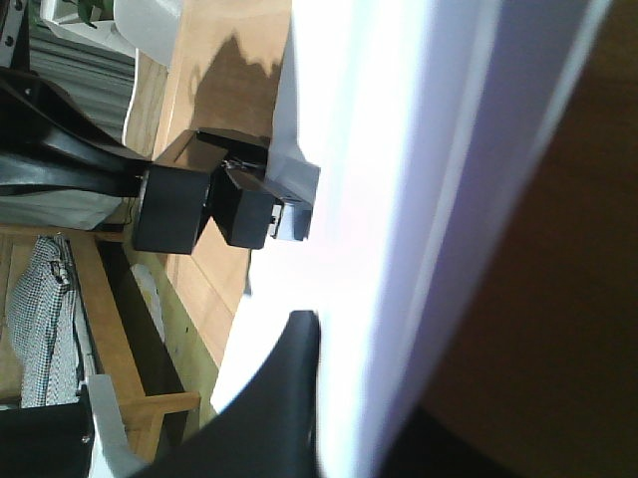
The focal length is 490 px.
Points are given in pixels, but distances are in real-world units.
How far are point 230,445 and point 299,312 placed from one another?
0.043 metres

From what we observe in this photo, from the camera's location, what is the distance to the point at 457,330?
0.502 feet

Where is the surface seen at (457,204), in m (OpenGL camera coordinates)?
(0.028, 0.004, -0.101)

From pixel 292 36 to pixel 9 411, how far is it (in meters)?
0.446

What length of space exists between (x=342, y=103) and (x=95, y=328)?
1.966 m

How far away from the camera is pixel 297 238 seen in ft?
0.642

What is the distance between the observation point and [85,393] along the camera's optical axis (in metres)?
0.486

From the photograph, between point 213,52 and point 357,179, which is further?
point 213,52

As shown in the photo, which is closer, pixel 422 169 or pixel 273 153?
pixel 422 169

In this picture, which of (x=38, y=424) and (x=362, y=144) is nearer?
(x=362, y=144)

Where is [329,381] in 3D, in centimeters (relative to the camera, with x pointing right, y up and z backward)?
(0.2, -2.7, -8.3)

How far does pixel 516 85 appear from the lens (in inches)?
4.35

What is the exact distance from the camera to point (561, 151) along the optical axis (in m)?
0.131

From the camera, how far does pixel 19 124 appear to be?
0.168 m

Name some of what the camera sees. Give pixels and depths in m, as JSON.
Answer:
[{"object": "stapler", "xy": [249, 213], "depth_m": 0.179}, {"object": "paper", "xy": [379, 149], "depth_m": 0.098}]

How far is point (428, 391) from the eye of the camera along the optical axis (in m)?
0.156

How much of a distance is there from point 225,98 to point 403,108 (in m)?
0.262

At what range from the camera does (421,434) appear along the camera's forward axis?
0.076 meters
